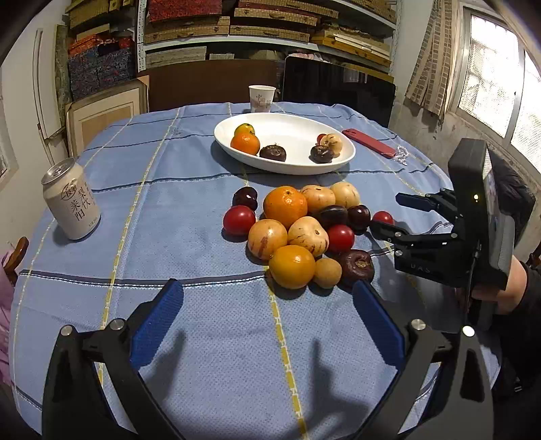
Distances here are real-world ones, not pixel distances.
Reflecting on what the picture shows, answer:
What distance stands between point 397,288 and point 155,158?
0.407 m

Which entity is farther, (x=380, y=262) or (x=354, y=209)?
(x=354, y=209)

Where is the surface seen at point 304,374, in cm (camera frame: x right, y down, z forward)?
(2.8, 11.5, 12.5)

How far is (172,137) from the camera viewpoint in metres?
0.385

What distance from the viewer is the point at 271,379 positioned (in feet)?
0.399

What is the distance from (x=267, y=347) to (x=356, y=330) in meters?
0.078

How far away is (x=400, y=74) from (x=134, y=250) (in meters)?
2.060

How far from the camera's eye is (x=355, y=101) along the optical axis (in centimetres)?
126.4

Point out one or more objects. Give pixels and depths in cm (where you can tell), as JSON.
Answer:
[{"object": "paper cup", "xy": [262, 98], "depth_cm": 47.3}, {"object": "white oval plate", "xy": [281, 168], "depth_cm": 27.0}, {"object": "red phone", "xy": [369, 144], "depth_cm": 44.5}, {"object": "drink can", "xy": [72, 200]}]

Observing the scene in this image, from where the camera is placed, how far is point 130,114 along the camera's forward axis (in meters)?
0.937

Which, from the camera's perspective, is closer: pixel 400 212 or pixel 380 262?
pixel 380 262

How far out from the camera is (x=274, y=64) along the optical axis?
1.065m

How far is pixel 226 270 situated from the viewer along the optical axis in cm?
18.9

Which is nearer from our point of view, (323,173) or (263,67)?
(323,173)

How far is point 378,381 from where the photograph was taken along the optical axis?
11.5 cm

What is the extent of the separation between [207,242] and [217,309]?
74mm

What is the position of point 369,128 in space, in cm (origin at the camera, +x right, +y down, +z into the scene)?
(32.0, -29.7, 55.1)

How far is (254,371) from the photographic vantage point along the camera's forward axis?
0.413ft
